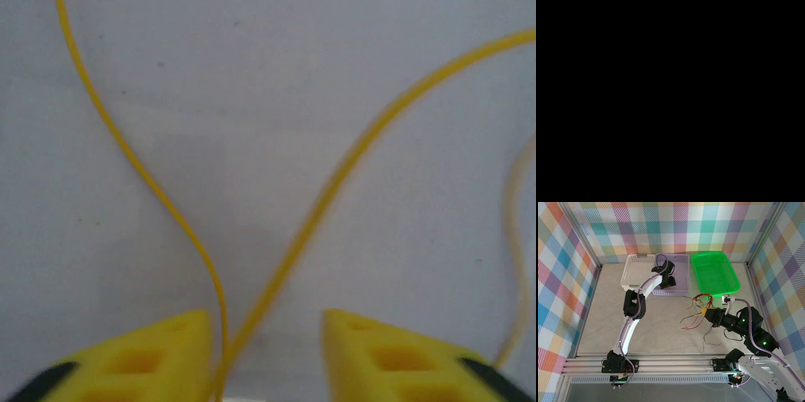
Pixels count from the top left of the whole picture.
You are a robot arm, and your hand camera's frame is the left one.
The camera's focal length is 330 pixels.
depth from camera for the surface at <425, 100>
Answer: 0.117 m
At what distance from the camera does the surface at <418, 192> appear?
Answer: 0.121 m
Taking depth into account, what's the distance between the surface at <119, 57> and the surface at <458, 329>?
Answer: 0.159 m
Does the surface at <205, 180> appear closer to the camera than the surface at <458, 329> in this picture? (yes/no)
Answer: yes
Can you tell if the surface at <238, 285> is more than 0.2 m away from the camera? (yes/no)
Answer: no
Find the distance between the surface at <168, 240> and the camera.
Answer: 0.102 m
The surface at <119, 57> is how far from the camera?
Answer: 0.092 m
